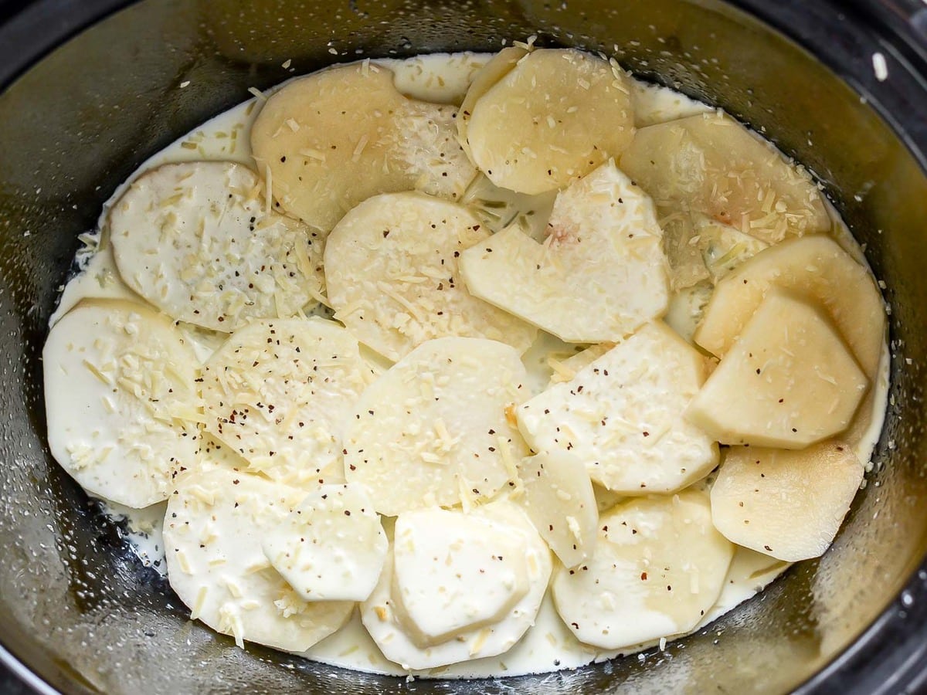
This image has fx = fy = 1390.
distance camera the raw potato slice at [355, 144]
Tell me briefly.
17.0 inches or so.

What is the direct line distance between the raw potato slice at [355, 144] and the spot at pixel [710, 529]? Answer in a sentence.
The distance is about 6.3 inches.

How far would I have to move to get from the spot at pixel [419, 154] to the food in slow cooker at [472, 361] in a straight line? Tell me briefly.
Close to 2.7 inches.

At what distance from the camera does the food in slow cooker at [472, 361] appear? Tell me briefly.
16.7 inches or so.

